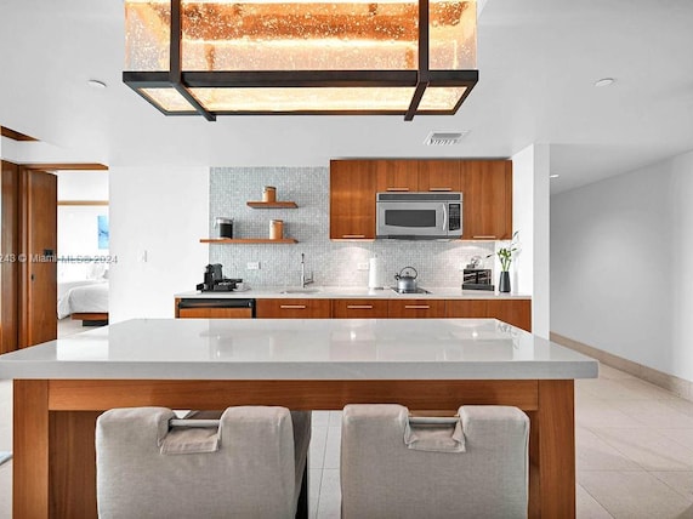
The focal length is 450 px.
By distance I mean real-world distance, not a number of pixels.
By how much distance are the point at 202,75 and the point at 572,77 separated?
208 cm

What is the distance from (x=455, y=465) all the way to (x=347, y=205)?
3.67m

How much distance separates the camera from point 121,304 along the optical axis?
16.9 ft

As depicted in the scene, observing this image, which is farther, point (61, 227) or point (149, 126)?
point (61, 227)

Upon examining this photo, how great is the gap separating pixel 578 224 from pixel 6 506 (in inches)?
256

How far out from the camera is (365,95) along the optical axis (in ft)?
5.41

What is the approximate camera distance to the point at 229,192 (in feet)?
16.6

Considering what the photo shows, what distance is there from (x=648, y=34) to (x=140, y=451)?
256 centimetres

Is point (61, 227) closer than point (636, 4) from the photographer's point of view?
No

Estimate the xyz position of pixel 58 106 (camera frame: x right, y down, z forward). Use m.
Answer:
(-1.93, -1.03, 3.04)

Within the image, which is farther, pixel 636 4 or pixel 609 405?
pixel 609 405

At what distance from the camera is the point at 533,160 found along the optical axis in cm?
408

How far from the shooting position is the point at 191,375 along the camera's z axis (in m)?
1.30

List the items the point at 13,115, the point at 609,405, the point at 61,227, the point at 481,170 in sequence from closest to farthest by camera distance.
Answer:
the point at 13,115 → the point at 609,405 → the point at 481,170 → the point at 61,227

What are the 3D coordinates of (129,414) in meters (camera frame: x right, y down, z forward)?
(-0.53, 0.37, 1.10)

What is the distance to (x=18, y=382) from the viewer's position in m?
1.36

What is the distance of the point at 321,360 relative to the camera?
133 centimetres

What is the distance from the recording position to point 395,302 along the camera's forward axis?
4246 millimetres

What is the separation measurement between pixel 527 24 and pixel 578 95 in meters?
1.09

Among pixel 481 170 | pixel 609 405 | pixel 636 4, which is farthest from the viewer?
pixel 481 170

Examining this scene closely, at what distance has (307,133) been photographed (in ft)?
12.3

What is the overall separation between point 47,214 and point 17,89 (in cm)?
333

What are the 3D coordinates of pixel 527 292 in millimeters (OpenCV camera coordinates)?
(1679, 310, 4205)
